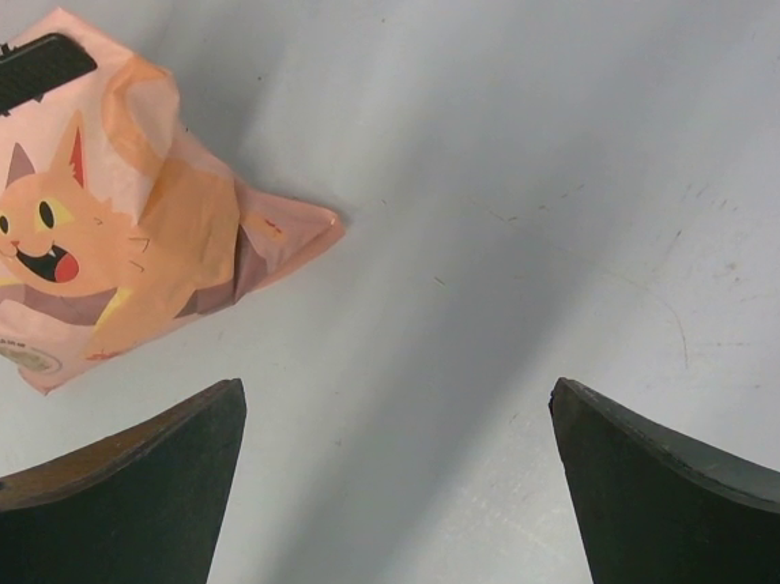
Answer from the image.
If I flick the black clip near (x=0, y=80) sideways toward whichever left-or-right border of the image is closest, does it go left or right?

Left

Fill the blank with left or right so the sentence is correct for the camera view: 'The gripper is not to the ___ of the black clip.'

Left

